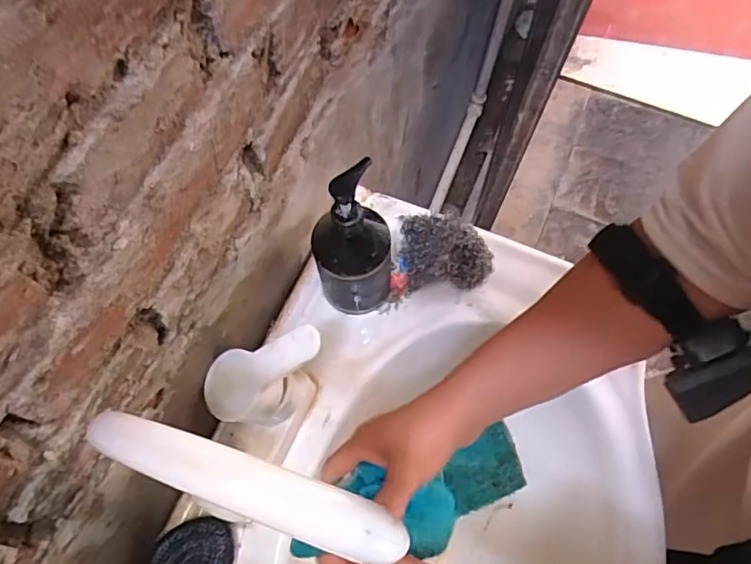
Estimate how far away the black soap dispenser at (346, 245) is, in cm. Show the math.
Endpoints: (336, 176), (372, 311)
Real size ≈ 12.2 cm
Size in pixels = sqrt((372 - 336)^2 + (311 - 176)^2) = 140 px
Focal length ≈ 560 px
Distance = focal length * real size / size in pixels = 560 * 12.2 / 140 = 48.8 cm
